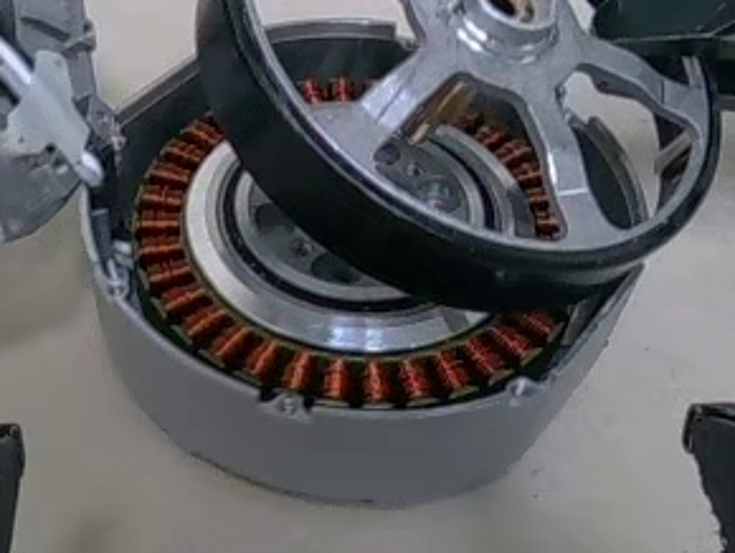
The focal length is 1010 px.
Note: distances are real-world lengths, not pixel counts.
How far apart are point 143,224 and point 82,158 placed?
0.01 meters

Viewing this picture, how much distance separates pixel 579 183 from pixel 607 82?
22mm

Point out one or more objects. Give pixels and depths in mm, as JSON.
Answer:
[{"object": "copper-wound housing", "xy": [345, 366], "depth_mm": 144}]

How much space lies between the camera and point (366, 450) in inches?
5.59

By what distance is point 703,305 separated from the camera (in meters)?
0.20

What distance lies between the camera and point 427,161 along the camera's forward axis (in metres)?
0.15

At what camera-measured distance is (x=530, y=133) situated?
14.1 cm

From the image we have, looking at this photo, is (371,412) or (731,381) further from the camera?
(731,381)

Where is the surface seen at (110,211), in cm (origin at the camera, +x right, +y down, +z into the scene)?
(-4.0, -1.0, 15.4)

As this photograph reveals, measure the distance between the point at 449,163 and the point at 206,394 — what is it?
4.8 cm

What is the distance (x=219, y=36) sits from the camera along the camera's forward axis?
0.13m

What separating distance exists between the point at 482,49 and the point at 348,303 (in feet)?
0.13

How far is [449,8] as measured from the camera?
0.457ft

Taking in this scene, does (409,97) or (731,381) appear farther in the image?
(731,381)

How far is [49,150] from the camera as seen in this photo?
14.5 centimetres

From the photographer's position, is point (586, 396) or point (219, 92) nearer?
point (219, 92)

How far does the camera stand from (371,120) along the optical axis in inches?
5.12

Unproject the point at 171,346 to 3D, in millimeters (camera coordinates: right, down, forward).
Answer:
(-28, 10, 139)
